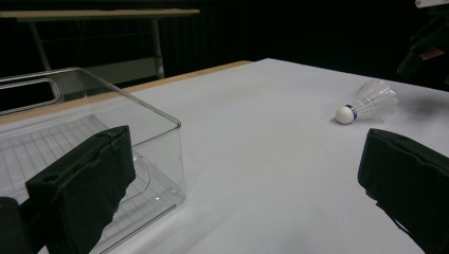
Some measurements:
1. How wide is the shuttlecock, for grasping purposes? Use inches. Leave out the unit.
1.9
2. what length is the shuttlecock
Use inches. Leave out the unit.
3.1
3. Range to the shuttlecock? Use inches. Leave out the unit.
13.7
